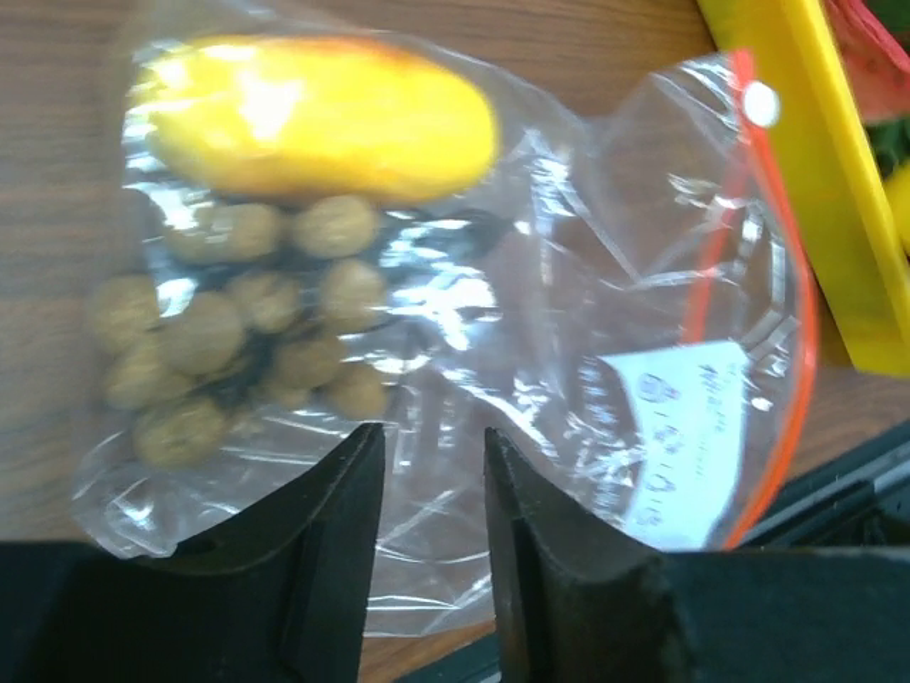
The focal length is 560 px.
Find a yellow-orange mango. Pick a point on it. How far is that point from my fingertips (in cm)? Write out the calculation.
Where the fingertips would meet: at (433, 437), depth ≈ 14.8 cm
Yellow-orange mango: at (320, 120), depth ≈ 16.4 cm
Forward = object depth - fingertip depth = 16.4 - 14.8 = 1.6 cm
Right of the fingertips ≈ -3.5 cm
Down from the fingertips ≈ -9.1 cm
Straight-line distance = sqrt(forward^2 + right^2 + down^2) = sqrt(1.6^2 + (-3.5)^2 + (-9.1)^2) = 9.9 cm
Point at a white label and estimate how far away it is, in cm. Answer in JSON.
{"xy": [683, 443], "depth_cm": 19.6}
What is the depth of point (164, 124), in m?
0.157
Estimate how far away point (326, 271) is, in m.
0.166
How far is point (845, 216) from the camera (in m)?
0.349
